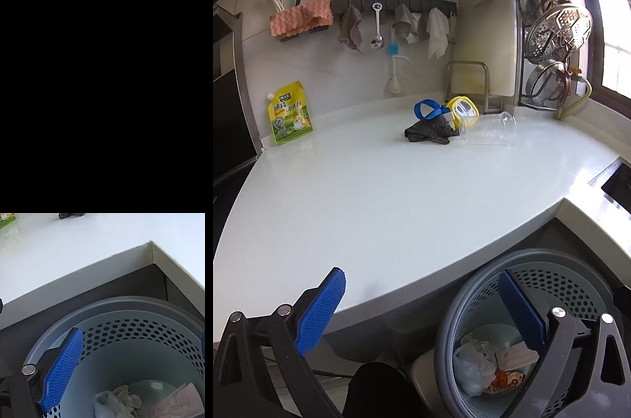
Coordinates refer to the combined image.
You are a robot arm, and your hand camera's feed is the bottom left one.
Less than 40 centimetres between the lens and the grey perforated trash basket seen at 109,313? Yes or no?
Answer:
Yes.
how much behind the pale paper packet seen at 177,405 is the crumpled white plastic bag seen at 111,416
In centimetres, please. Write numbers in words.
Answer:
Eight centimetres.
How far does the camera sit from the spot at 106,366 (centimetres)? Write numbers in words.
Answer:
Thirty-seven centimetres.
